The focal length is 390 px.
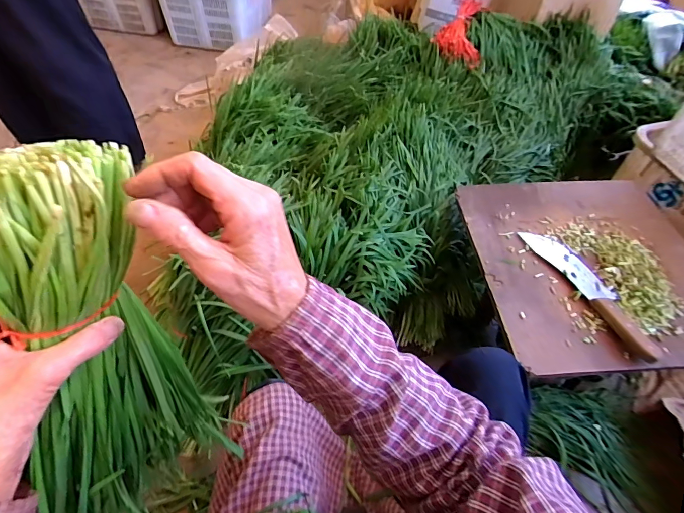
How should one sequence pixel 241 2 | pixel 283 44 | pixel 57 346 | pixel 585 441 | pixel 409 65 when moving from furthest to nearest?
pixel 241 2, pixel 283 44, pixel 409 65, pixel 585 441, pixel 57 346

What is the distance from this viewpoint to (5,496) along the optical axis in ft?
0.776

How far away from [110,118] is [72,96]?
0.110m

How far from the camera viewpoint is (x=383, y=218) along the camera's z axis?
773mm

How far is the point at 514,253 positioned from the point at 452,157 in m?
0.393

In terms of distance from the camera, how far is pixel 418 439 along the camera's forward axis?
0.304 meters

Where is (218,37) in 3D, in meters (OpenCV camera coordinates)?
(-0.616, -1.087, 1.931)

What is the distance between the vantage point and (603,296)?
0.656 m

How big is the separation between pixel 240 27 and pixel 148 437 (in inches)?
78.84

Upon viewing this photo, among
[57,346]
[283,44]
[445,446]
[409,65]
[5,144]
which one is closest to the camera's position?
[57,346]

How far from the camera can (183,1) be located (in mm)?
1806

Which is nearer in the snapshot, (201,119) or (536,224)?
(536,224)

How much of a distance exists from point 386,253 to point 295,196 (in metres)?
0.230

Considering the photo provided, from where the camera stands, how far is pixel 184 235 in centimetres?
22.4

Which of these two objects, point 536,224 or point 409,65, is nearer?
point 536,224

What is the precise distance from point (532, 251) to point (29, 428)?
0.750 meters

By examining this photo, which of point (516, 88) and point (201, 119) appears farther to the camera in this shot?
point (201, 119)

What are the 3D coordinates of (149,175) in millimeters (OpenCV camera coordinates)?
(-112, -47, 226)

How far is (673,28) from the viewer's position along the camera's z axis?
1284 millimetres

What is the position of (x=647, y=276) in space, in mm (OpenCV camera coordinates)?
(531, 35, 676)

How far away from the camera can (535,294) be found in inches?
26.74

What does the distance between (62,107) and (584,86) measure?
159.6cm

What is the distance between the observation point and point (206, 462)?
80.6 centimetres
